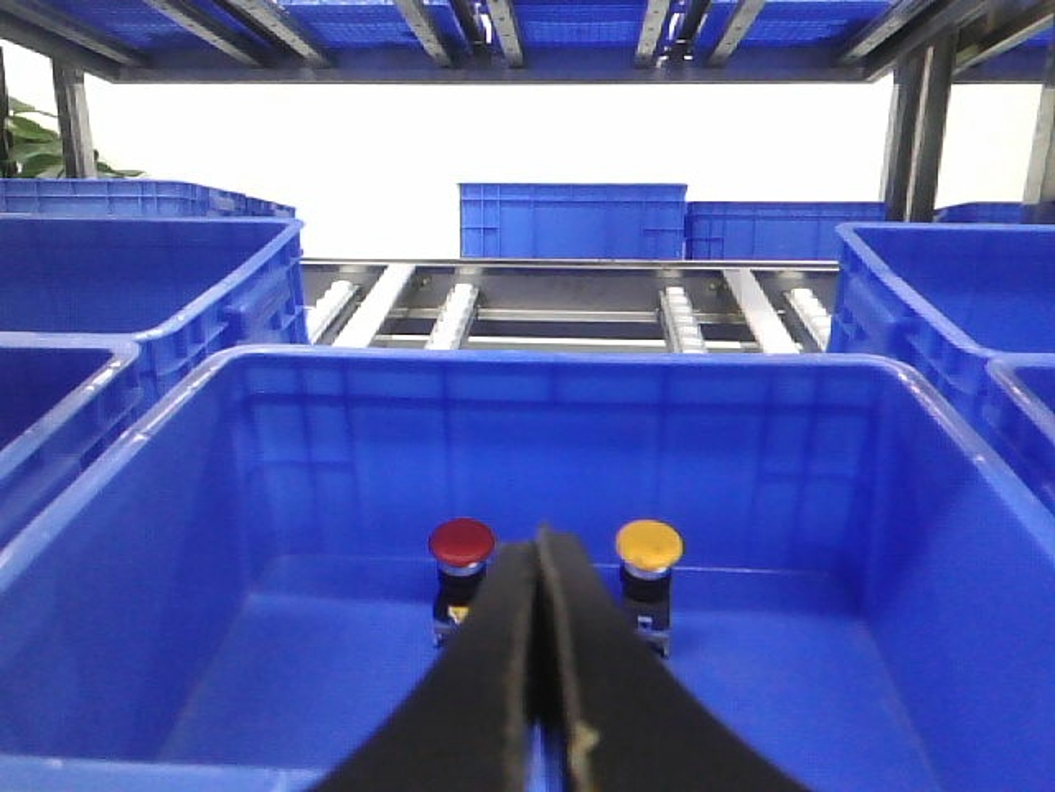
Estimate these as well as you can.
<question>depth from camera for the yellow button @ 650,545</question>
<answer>Depth: 46.8 cm.</answer>
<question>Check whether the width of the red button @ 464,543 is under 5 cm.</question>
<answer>Yes</answer>
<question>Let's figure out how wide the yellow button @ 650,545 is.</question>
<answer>I'd put it at 3.9 cm.</answer>
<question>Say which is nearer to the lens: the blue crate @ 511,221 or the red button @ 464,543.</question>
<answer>Closer: the red button</answer>
